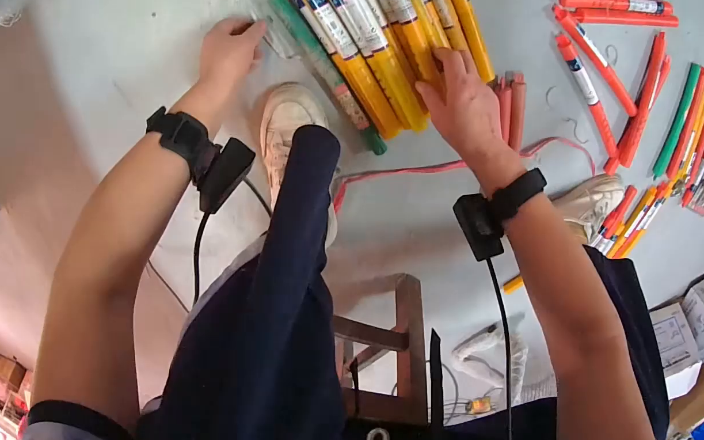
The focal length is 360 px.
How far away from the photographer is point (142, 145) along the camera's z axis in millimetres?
242

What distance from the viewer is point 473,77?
1.014 feet

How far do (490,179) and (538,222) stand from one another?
2.44 inches

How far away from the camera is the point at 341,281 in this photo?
65.4cm

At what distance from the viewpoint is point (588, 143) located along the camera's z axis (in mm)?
473

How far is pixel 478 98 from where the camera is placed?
0.311 metres

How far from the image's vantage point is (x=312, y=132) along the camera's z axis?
314 mm

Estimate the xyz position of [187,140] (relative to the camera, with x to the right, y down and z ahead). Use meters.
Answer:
(-0.134, -0.062, 0.261)

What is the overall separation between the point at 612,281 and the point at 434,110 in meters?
0.364

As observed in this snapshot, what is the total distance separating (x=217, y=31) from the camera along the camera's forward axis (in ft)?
1.013

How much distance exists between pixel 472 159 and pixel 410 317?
345mm

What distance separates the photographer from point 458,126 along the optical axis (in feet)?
1.049

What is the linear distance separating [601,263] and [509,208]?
0.891 ft

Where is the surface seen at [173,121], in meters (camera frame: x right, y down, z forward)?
(-0.146, -0.077, 0.254)

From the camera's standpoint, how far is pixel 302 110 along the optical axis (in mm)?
402

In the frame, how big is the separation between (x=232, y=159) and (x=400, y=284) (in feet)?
1.366

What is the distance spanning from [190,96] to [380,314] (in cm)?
51.5

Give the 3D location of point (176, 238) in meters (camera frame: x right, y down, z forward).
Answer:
(-0.292, 0.036, 0.540)
